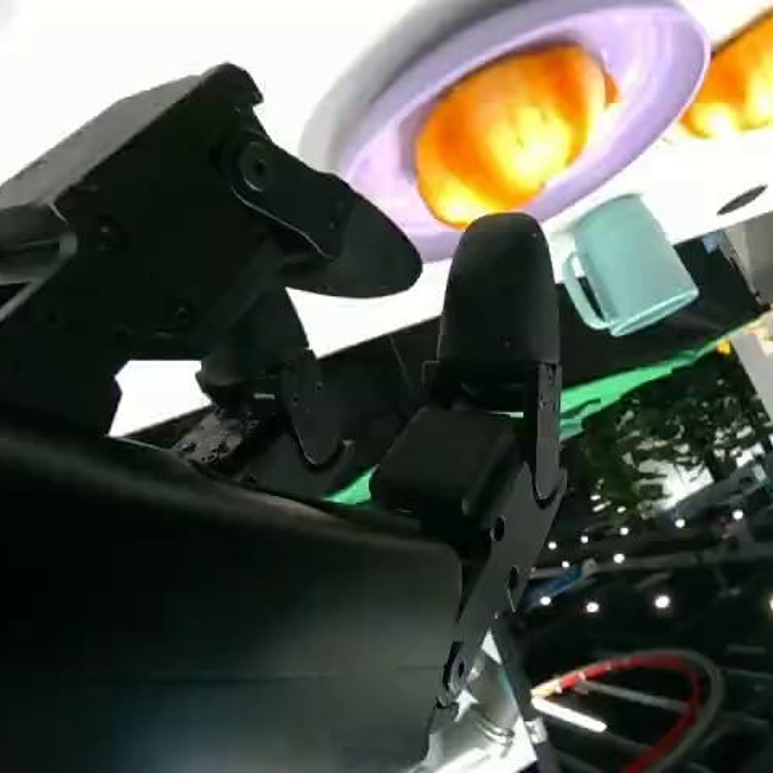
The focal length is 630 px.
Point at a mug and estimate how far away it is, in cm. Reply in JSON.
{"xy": [633, 266], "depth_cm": 49.5}
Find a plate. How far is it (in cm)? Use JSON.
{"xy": [667, 58], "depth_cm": 30.2}
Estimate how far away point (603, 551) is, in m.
4.617
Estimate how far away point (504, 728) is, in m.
1.614
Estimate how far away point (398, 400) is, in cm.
87.1
